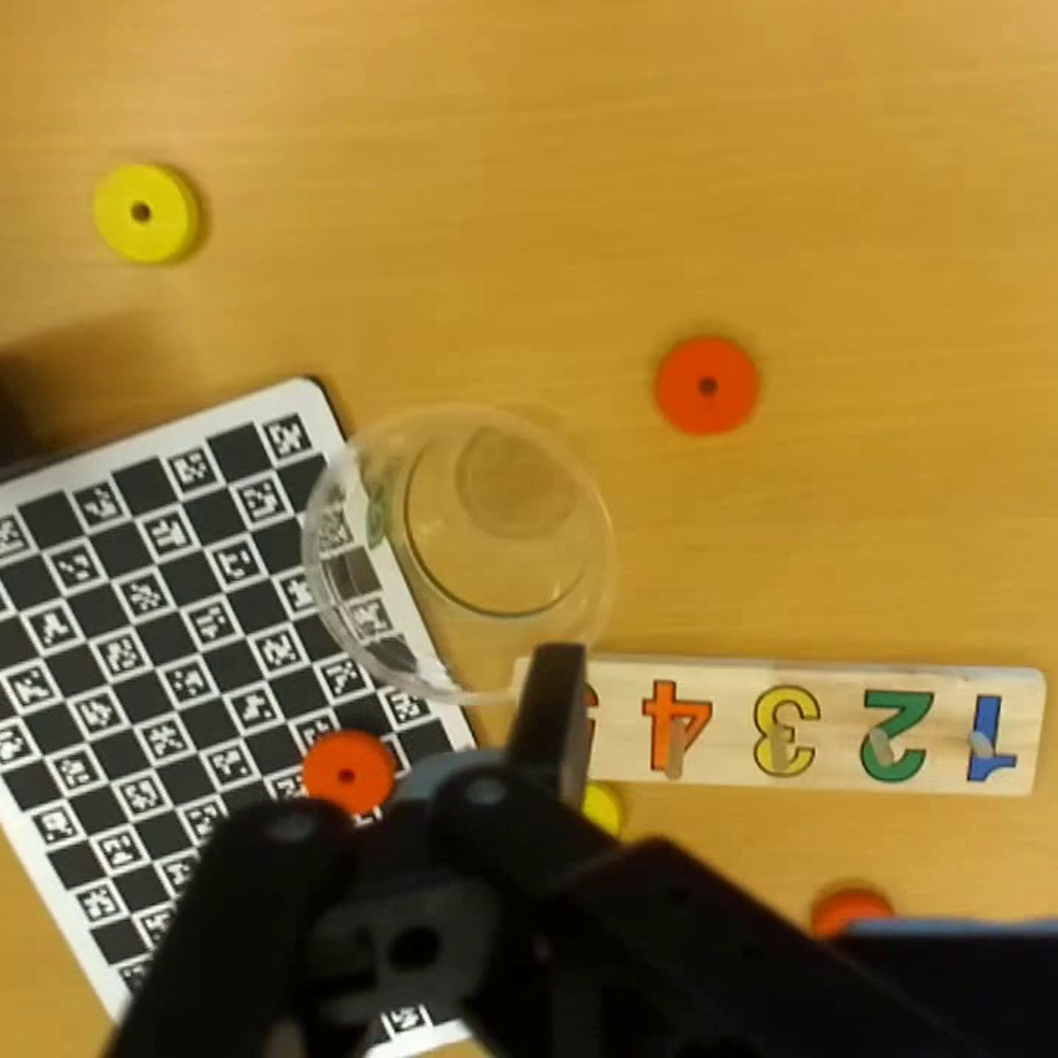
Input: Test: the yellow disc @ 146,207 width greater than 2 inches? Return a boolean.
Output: False
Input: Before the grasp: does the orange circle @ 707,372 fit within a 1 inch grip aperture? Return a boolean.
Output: False
